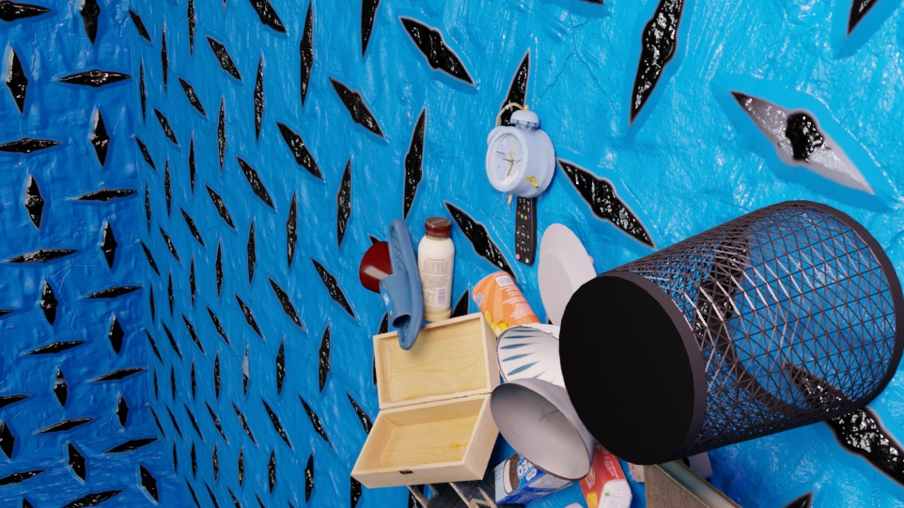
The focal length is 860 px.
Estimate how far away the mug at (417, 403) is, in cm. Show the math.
Edge pixels: (379, 407), (455, 397)
Physical size across the line of sight ≈ 12.9 cm
Size in pixels = √((455 − 379)² + (407 − 397)²) = 77 px
Distance from the camera = focal length × physical size ÷ size in pixels = 860 × 12.9 ÷ 77 = 144.1 cm
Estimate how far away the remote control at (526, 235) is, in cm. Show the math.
Edge pixels: (525, 197), (525, 264)
Physical size across the line of sight ≈ 8.9 cm
Size in pixels = 264 − 197 = 67 px
Distance from the camera = focal length × physical size ÷ size in pixels = 860 × 8.9 ÷ 67 = 114.2 cm
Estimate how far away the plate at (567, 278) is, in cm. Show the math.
Edge pixels: (554, 223), (558, 325)
Physical size across the line of sight ≈ 12.9 cm
Size in pixels = √((558 − 554)² + (325 − 223)²) = 102 px
Distance from the camera = focal length × physical size ÷ size in pixels = 860 × 12.9 ÷ 102 = 108.8 cm
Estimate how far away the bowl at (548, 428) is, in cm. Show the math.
Edge pixels: (515, 380), (572, 480)
Physical size across the line of sight ≈ 13.8 cm
Size in pixels = √((572 − 515)² + (480 − 380)²) = 115 px
Distance from the camera = focal length × physical size ÷ size in pixels = 860 × 13.8 ÷ 115 = 103.2 cm
